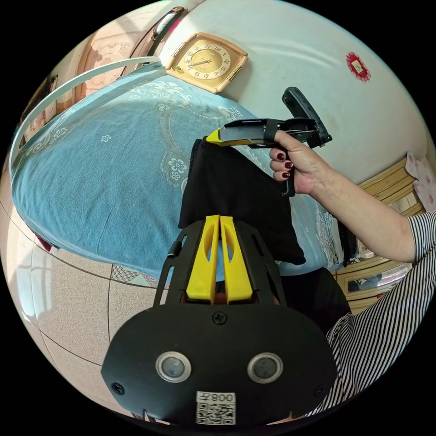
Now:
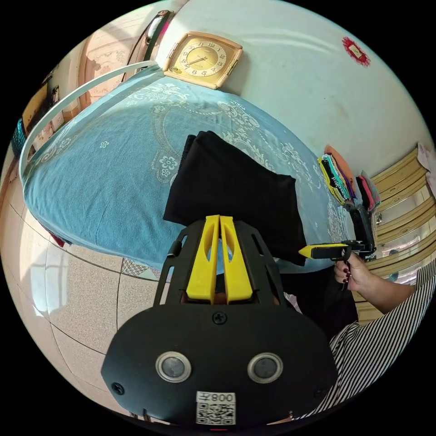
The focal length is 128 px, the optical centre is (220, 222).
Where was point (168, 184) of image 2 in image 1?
[179, 188]
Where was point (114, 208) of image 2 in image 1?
[121, 212]
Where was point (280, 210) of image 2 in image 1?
[279, 217]
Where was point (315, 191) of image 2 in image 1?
[305, 198]
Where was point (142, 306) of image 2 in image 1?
[135, 314]
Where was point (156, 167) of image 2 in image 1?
[165, 169]
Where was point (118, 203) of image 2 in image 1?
[126, 207]
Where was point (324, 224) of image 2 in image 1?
[313, 229]
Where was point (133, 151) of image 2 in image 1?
[139, 150]
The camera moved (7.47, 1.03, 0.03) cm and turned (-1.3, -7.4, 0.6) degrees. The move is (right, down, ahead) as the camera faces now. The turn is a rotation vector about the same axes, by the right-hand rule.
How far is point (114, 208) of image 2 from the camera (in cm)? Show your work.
Match in image 1: (121, 212)
Lens distortion: too large to triangulate
Estimated depth: about 23.3 cm
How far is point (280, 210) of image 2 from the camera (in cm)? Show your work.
Match in image 1: (279, 217)
Lens distortion: too large to triangulate
Estimated depth: about 45.5 cm
